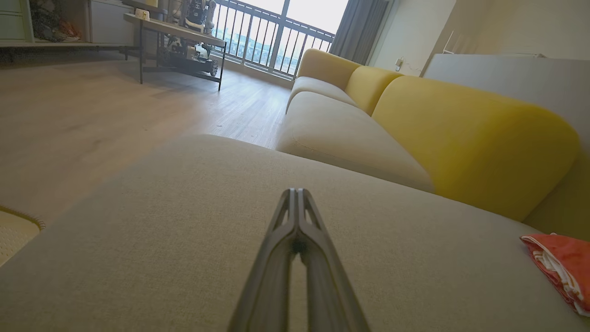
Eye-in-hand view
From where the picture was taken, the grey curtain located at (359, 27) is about 3118 millimetres away.
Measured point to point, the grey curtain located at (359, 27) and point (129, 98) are 2979 millimetres apart.
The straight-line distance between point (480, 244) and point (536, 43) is 1462 millimetres.
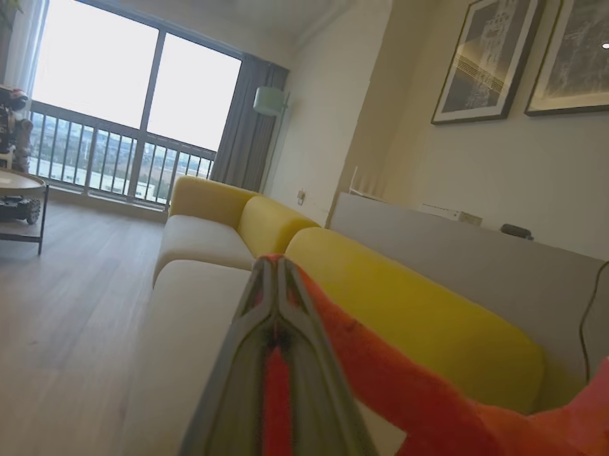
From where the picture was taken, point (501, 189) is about 1267 millimetres away.
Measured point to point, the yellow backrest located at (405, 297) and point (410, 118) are 1293 millimetres apart.
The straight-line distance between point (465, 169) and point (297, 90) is 2012 millimetres.
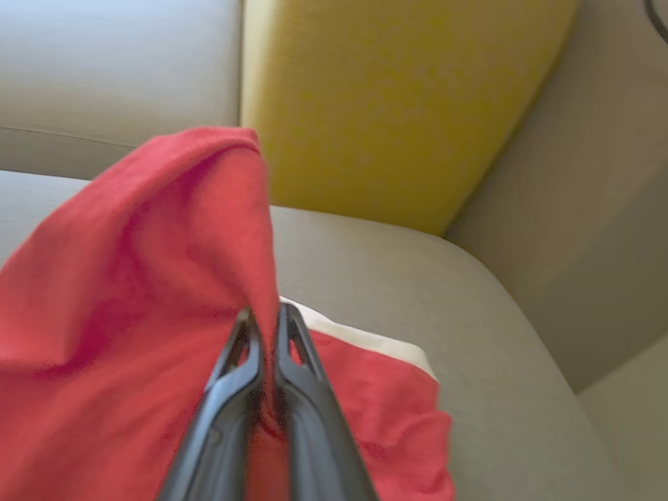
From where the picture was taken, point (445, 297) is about 404 millimetres away.
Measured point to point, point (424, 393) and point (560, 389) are 156 millimetres apart.
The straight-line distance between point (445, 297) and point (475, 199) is 175 millimetres.
